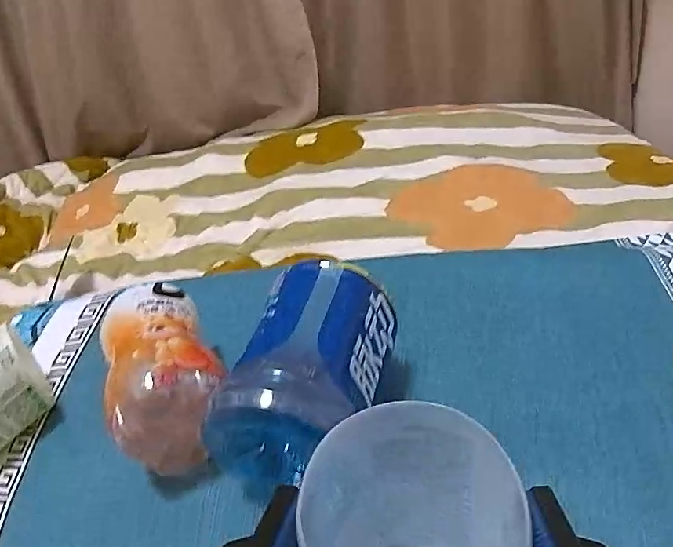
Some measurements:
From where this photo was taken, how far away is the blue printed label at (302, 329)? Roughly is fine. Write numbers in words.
Eighteen centimetres
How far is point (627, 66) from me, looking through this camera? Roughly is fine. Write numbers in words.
One hundred fourteen centimetres
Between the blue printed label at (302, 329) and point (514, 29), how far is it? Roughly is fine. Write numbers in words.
One hundred thirty-eight centimetres
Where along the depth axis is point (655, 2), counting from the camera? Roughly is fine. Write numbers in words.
Ninety-five centimetres
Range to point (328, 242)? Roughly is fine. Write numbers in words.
Seventy-three centimetres
